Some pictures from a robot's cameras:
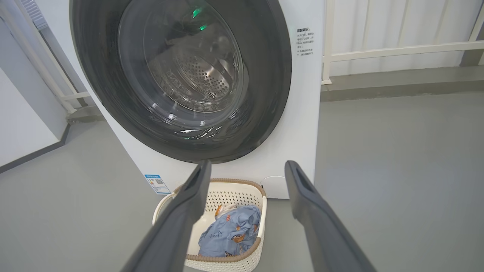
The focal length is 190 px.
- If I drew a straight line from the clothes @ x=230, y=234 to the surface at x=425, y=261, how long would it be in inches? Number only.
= 17.9
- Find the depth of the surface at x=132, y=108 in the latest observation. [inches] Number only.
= 18.7
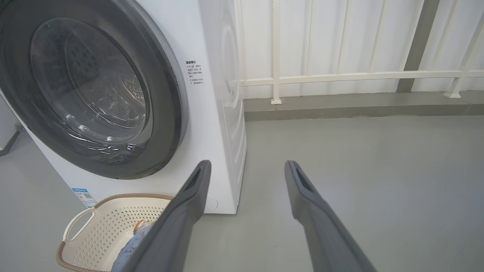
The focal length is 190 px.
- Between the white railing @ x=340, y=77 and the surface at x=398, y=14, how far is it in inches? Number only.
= 16.5
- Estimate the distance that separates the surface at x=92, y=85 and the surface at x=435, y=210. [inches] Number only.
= 41.2
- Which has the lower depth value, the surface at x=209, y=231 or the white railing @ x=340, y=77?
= surface at x=209, y=231
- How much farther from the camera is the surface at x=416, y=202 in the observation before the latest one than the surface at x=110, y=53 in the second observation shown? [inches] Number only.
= 4.6
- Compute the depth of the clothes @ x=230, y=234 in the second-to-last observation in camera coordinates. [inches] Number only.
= 18.1
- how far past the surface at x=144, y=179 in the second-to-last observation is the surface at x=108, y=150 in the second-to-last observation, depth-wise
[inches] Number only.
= 11.1
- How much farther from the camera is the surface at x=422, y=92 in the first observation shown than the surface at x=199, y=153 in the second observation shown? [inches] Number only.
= 20.2
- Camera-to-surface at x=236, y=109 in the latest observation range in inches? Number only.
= 24.5
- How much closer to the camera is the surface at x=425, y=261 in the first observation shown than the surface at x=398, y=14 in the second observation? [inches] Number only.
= 21.8
